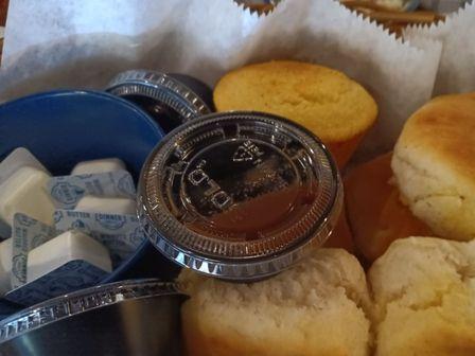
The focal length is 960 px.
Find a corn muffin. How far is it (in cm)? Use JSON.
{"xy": [303, 101], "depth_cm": 40.9}
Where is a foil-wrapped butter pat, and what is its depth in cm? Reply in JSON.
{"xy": [67, 254], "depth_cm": 36.0}
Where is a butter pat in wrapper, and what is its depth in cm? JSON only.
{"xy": [62, 268], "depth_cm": 35.8}
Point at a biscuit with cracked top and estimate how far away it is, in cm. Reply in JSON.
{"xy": [459, 318], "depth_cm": 33.5}
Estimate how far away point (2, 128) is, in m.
0.41
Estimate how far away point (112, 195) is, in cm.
40.3
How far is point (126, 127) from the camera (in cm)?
41.3
